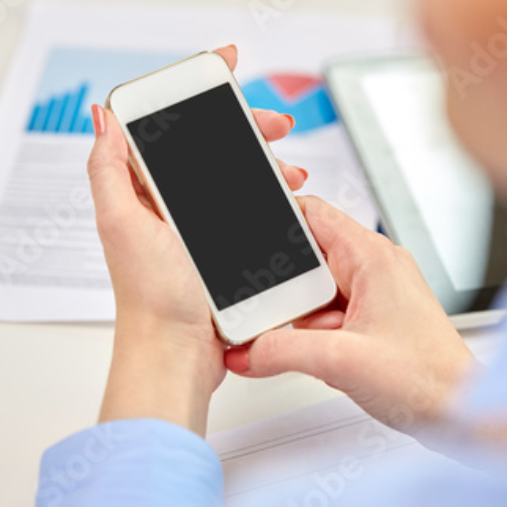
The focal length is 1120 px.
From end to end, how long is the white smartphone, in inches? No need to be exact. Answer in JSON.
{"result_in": 5}
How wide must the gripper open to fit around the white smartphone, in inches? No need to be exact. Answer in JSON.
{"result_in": 2}
